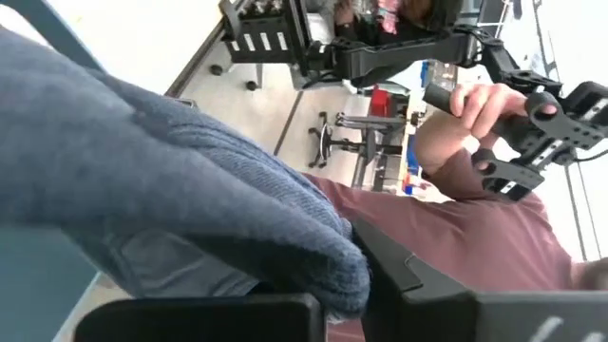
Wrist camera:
Tell me the distance from the camera to the point at (333,114). Answer: Approximately 4.04 m
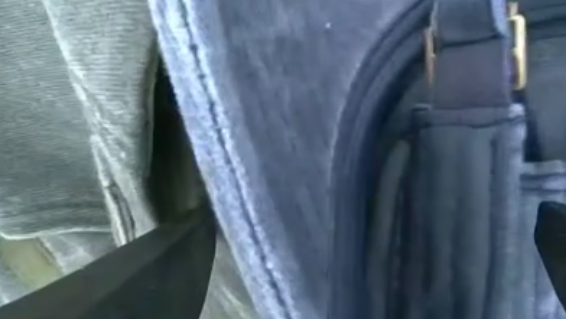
Tell me the distance from the camera to the point at (15,223). Answer: Approximately 0.13 m
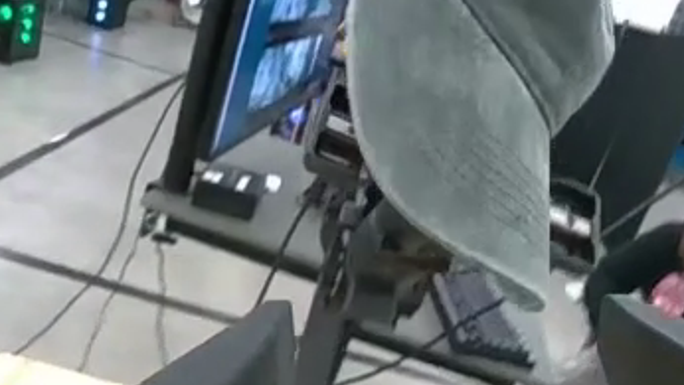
Tell me the distance from the camera to the point at (287,259). Answer: Approximately 1.10 m
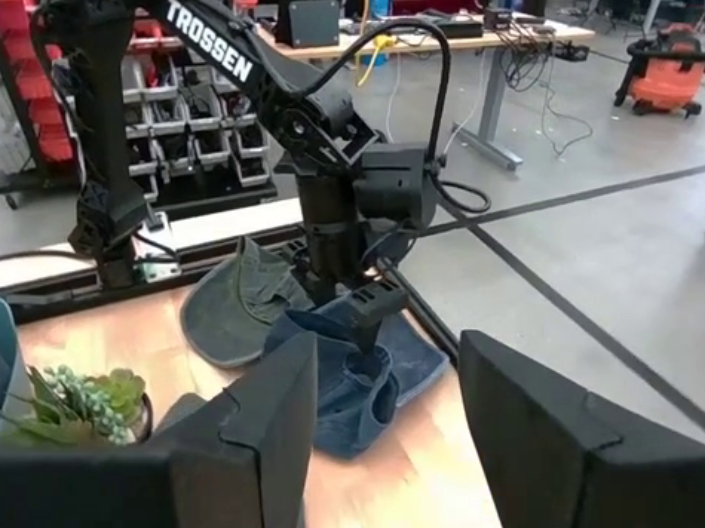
Tell me the distance from the camera to the point at (82,239). Answer: Approximately 0.61 m
